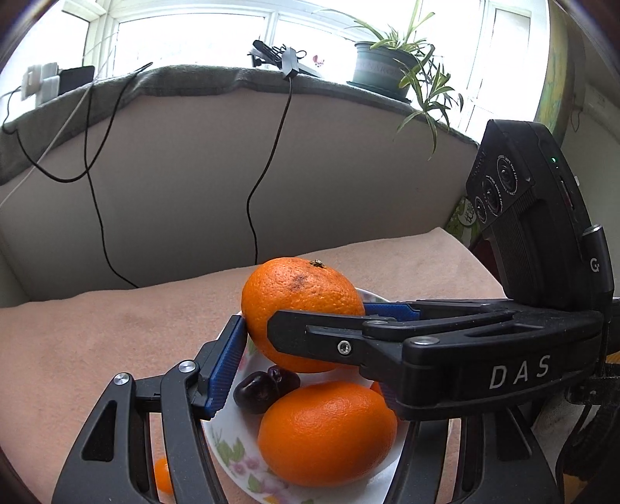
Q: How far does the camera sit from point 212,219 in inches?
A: Around 13.1 inches.
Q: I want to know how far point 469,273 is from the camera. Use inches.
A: Around 12.4 inches.
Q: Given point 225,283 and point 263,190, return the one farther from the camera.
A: Point 263,190.
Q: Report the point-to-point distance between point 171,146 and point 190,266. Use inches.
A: Around 8.0 inches.
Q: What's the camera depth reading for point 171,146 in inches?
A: Around 9.4 inches.
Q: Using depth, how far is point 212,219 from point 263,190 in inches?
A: Around 3.5 inches.
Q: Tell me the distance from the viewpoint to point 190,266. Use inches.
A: Around 14.5 inches.
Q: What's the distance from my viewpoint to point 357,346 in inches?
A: Around 2.9 inches.
